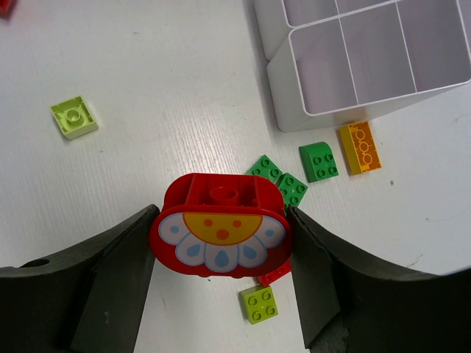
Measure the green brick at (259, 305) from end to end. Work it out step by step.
Physical size ~ 3.5 cm
Endpoints: (254, 287), (264, 320)
Size in the image = sqrt((264 - 254)**2 + (320 - 287)**2) = 34 px
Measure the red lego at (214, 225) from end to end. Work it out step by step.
Physical size ~ 5.7 cm
Endpoints: (154, 223), (290, 228)
Size in the image = sqrt((290 - 154)**2 + (228 - 223)**2) = 136 px
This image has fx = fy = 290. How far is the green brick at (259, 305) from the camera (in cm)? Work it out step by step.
Depth = focal length * physical size / size in the image = 290 * 3.5 / 34 = 29.9 cm
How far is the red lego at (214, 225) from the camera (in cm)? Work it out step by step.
Depth = focal length * physical size / size in the image = 290 * 5.7 / 136 = 12.2 cm
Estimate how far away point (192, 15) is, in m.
0.352
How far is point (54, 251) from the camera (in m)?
0.282
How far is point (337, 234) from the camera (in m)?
0.360
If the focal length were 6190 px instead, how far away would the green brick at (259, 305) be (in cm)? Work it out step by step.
Depth = focal length * physical size / size in the image = 6190 * 3.5 / 34 = 637.2 cm
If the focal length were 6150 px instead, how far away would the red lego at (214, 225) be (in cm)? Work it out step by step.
Depth = focal length * physical size / size in the image = 6150 * 5.7 / 136 = 257.8 cm
